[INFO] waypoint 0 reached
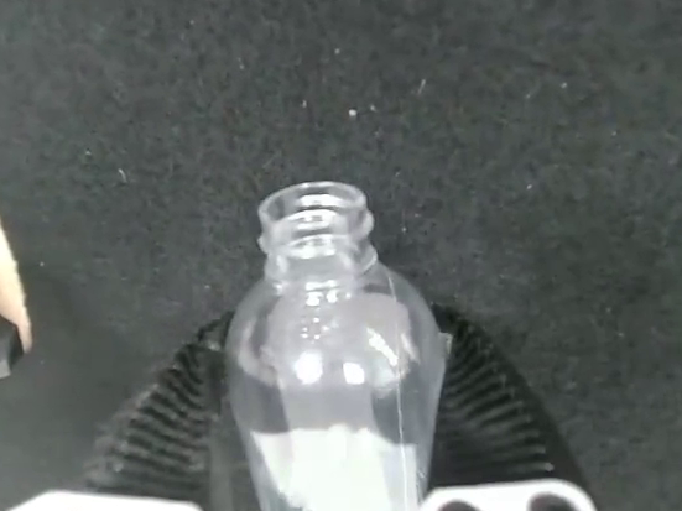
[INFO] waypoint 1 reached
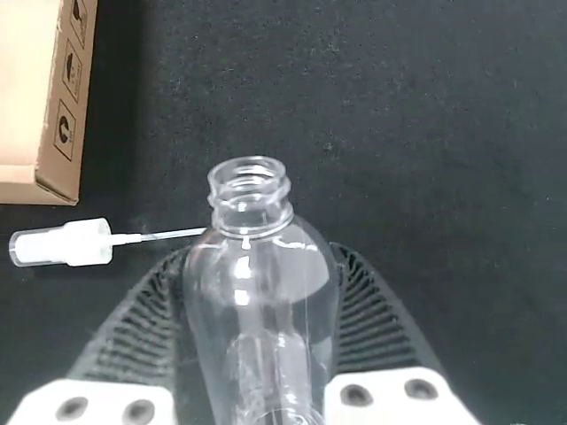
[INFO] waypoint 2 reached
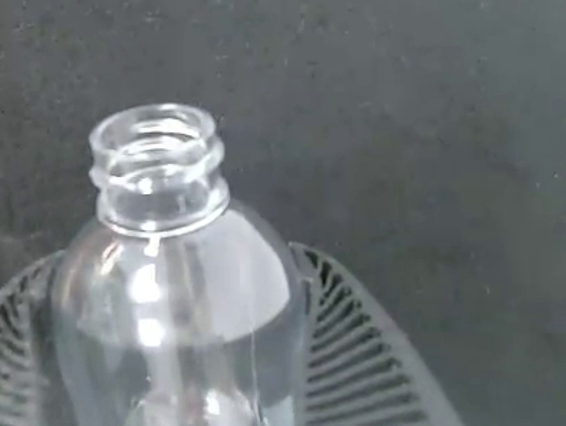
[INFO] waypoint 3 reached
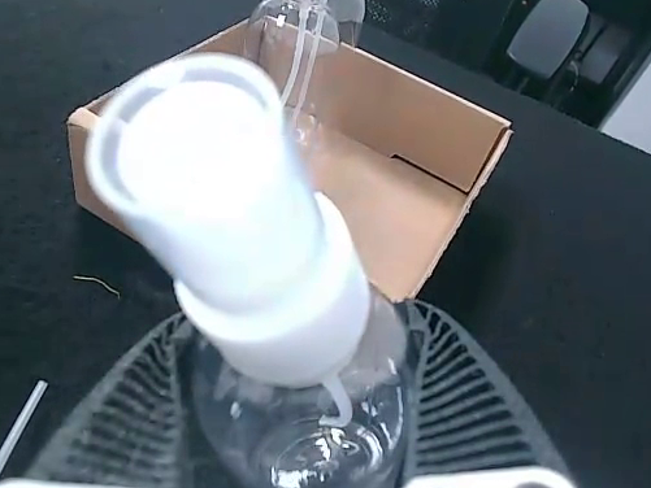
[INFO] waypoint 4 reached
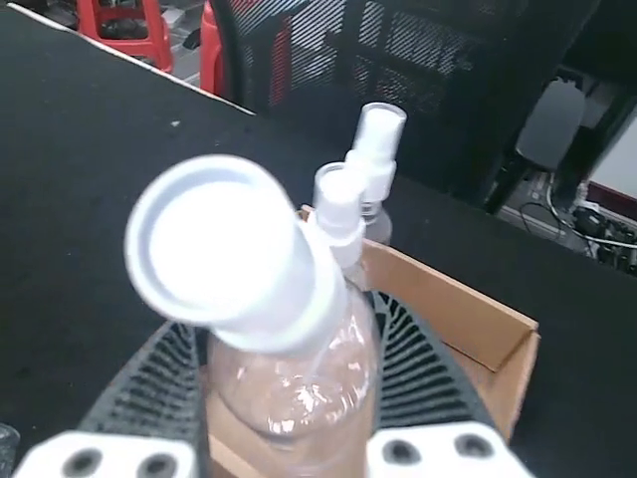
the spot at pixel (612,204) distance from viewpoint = 1332 mm
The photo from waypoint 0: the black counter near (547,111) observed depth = 106 mm
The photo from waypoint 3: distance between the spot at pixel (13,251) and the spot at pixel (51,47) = 146 mm
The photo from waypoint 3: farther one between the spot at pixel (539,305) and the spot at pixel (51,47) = The spot at pixel (51,47)
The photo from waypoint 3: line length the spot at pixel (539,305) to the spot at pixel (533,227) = 53 mm
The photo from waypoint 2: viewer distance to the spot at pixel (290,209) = 236 mm
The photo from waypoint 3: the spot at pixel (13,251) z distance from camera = 244 mm
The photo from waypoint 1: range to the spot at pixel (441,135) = 243 mm
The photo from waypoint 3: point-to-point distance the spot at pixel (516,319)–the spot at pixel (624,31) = 1264 mm
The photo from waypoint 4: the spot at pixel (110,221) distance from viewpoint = 328 mm
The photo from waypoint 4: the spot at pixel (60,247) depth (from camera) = 309 mm
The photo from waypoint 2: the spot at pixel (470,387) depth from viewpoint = 233 mm
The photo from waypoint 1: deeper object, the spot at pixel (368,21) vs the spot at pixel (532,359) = The spot at pixel (368,21)
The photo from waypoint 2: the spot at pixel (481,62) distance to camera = 271 mm
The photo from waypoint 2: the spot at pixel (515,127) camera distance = 266 mm
